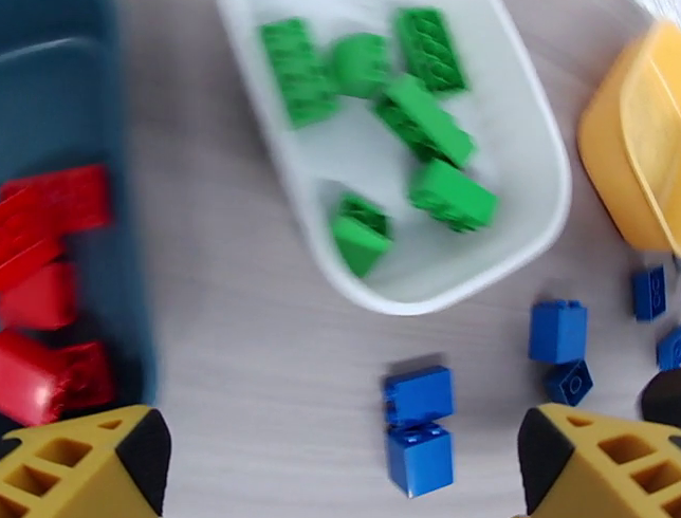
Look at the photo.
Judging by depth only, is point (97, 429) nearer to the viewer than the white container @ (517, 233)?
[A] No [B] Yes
B
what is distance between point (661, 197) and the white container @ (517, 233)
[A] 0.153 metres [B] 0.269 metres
B
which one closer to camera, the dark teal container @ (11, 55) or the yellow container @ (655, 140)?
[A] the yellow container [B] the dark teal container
B
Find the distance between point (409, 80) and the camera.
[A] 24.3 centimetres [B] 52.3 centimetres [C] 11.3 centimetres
A
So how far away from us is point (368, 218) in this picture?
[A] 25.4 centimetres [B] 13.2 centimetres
A
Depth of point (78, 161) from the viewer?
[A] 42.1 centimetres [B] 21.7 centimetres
B
